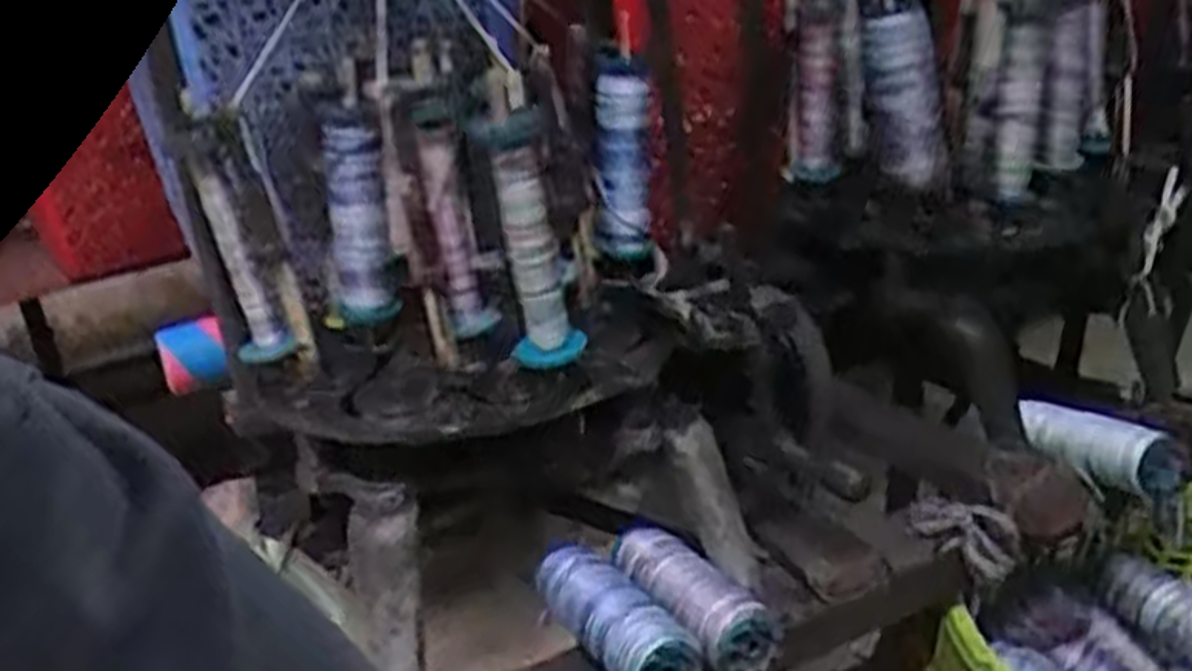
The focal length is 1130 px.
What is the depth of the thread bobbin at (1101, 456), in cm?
88.8
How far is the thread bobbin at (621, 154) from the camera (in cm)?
82.7
